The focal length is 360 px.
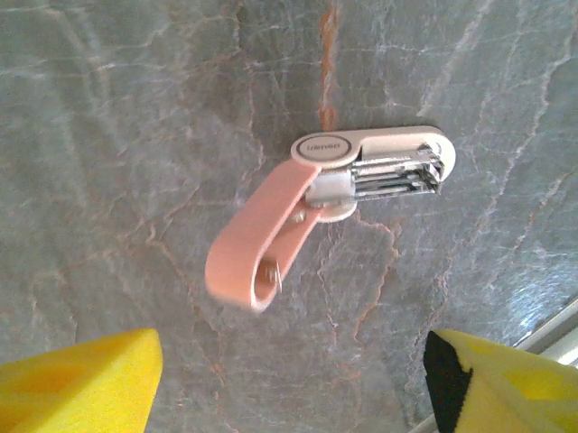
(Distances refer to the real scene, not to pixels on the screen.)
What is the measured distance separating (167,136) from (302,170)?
0.202 ft

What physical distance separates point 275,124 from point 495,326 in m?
0.192

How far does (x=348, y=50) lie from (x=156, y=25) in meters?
0.068

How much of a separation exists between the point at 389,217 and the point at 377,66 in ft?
0.238

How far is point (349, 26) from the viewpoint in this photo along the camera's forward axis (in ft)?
0.402

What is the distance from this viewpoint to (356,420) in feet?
1.016

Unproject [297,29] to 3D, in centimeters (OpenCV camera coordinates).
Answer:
(0.5, -6.6, 12.3)

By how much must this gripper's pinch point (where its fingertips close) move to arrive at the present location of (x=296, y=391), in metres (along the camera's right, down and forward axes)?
(0.008, 0.103, 0.186)

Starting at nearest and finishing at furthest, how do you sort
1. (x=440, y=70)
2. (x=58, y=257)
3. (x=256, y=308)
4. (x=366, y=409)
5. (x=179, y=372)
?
(x=256, y=308), (x=440, y=70), (x=58, y=257), (x=179, y=372), (x=366, y=409)

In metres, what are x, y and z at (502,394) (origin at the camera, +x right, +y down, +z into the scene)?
(0.037, 0.030, 0.060)

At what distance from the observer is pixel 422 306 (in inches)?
8.40

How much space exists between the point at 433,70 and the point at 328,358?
196 millimetres

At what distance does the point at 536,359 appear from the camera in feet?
0.235

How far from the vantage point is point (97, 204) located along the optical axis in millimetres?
170

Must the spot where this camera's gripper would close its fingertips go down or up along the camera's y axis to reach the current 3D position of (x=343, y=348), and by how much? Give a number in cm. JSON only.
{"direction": "down", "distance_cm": 5.5}

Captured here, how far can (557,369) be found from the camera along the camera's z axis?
68mm

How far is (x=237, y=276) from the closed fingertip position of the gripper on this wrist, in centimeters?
2.4

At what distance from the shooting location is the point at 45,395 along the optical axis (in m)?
0.063

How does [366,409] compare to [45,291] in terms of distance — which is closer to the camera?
[45,291]

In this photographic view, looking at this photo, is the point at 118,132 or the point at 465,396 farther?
the point at 118,132

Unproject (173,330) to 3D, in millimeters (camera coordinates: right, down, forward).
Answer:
(-72, 74, 232)

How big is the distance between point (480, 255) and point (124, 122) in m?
0.185

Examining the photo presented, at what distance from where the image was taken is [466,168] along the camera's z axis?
15.6 cm

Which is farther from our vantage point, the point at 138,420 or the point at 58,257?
the point at 58,257

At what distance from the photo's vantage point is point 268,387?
0.902 feet

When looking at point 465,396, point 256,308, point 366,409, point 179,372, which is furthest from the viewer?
point 366,409

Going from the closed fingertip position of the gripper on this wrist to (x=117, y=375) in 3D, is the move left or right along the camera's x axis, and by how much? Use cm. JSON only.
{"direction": "left", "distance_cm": 3.7}
